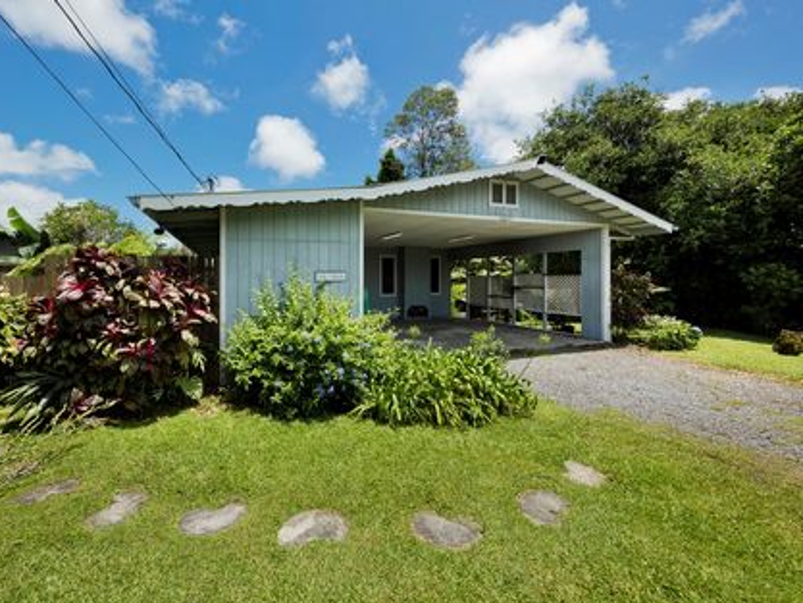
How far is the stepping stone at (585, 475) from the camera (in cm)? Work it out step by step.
Endpoints: (564, 467), (605, 480)
Physical size ≈ 37.8 cm
Apparent size = √((605 − 564)² + (480 − 467)²) = 43 px
Focal length ≈ 420 px
Depth = focal length × physical size / apparent size = 420 × 37.8 / 43 = 369.2 cm
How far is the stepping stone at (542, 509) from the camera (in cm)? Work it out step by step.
Endpoints: (519, 506), (566, 506)
Physical size ≈ 35.8 cm
Apparent size = 566 − 519 = 47 px
Depth = focal length × physical size / apparent size = 420 × 35.8 / 47 = 319.9 cm
